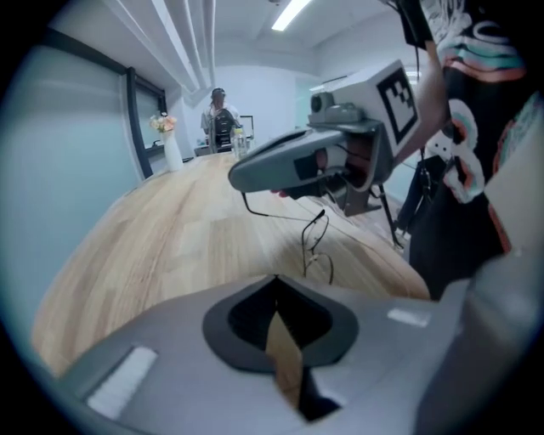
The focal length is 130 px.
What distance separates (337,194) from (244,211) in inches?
7.17

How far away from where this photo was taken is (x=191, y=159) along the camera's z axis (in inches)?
36.76

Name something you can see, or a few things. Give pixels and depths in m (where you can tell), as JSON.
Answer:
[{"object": "wooden table", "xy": [161, 245], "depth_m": 0.176}, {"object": "glasses", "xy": [317, 254]}]

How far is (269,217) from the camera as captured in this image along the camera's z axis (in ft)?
0.78

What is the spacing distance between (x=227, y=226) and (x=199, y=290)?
0.12m

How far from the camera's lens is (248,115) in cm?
217.7

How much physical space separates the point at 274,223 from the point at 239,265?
0.314 feet

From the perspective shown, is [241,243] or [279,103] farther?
[279,103]

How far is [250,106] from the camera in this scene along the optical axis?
242.8cm

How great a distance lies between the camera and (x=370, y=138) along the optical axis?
3.05 inches

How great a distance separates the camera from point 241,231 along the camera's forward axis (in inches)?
8.22

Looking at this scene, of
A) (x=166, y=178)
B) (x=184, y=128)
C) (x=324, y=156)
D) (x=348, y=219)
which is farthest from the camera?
(x=184, y=128)

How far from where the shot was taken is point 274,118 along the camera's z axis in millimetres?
2739

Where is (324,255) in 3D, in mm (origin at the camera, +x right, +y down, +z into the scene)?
(69, 57, 165)

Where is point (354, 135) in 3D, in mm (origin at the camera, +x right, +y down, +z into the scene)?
(63, -61, 82)

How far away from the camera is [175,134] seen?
4.978 feet

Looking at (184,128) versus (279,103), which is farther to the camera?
(279,103)

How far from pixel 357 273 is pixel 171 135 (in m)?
0.96
